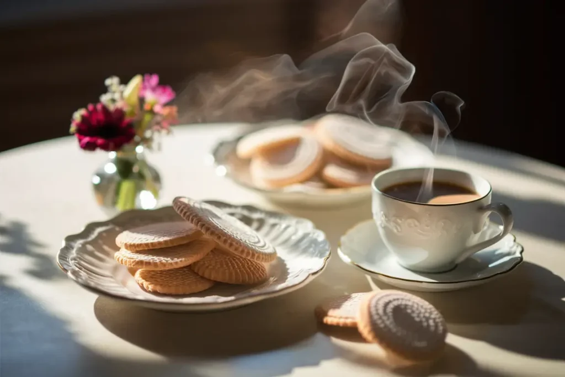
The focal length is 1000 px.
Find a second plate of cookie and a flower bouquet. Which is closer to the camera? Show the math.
Second plate of cookie: at (188, 259), depth ≈ 68.1 cm
Flower bouquet: at (126, 140), depth ≈ 82.2 cm
Depths: 68.1 < 82.2
Closer to the camera: second plate of cookie
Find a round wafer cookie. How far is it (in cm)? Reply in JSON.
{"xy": [225, 229], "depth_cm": 69.6}
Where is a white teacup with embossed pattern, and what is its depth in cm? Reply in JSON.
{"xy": [434, 221], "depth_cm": 71.7}
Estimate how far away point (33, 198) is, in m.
0.89
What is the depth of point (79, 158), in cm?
99.6
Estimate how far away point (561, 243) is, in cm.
80.3
